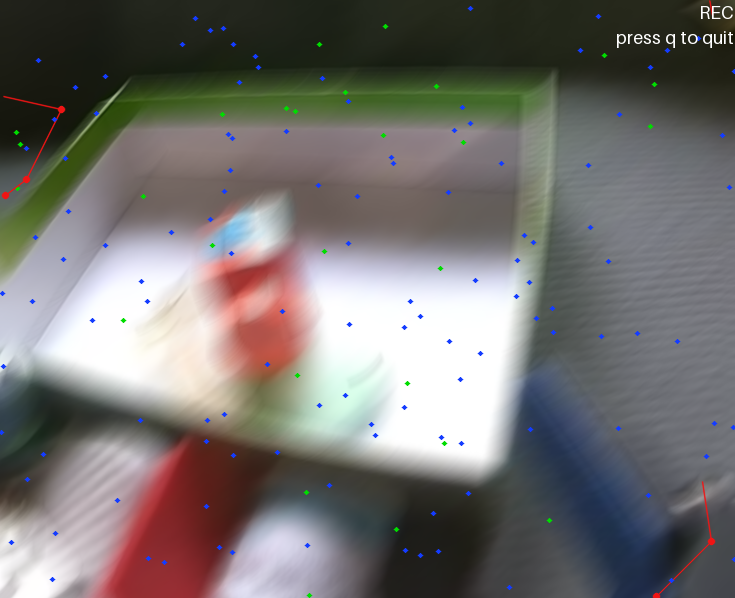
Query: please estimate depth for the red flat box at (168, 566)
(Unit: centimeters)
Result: About 19.1 centimeters.
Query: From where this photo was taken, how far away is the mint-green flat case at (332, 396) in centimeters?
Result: About 26.4 centimeters.
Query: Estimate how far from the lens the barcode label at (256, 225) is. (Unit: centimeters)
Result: About 28.4 centimeters.
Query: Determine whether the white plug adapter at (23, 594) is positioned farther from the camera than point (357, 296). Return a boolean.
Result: False
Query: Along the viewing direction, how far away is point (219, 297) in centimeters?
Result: About 26.8 centimeters.
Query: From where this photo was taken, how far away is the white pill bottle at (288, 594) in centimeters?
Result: About 17.8 centimeters.
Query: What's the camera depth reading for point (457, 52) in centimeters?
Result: About 46.5 centimeters.
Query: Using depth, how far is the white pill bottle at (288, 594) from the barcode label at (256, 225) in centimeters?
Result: About 17.2 centimeters.
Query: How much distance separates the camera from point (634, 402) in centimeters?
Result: About 25.4 centimeters.
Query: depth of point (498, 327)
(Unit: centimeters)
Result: About 29.1 centimeters.
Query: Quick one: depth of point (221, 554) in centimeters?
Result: About 21.0 centimeters.
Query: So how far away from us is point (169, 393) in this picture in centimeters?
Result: About 23.9 centimeters.
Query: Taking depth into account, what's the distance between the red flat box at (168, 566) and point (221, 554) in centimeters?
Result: About 2.4 centimeters.
